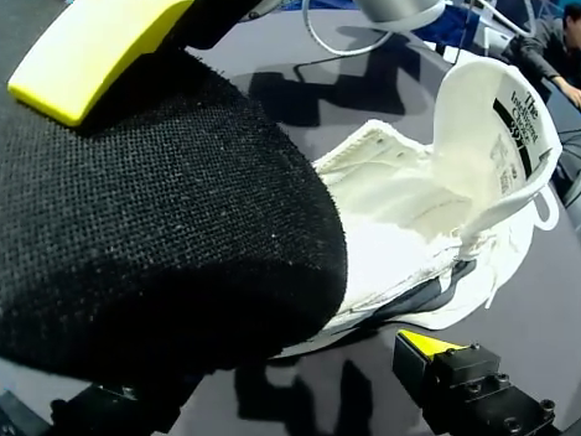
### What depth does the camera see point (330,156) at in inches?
Maybe 5.0 inches.

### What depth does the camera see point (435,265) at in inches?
Maybe 3.7 inches.

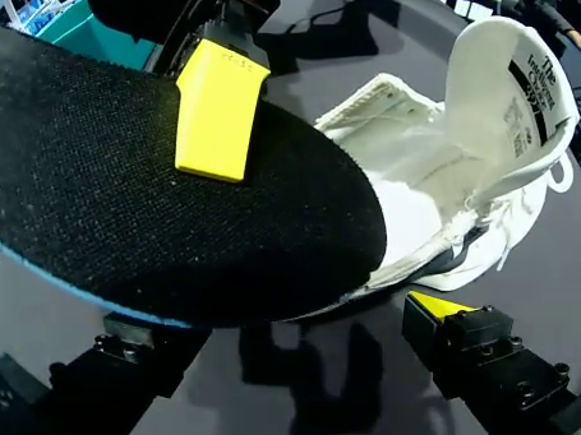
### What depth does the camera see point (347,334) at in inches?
Maybe 6.9 inches.

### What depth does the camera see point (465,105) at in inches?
Maybe 3.9 inches.

